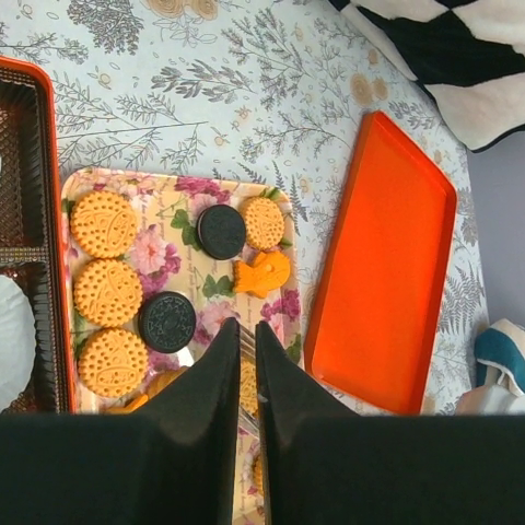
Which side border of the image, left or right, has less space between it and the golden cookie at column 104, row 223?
left
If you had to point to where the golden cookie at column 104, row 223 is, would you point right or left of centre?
left
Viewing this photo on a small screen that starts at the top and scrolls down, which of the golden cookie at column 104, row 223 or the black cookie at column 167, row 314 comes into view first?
the golden cookie
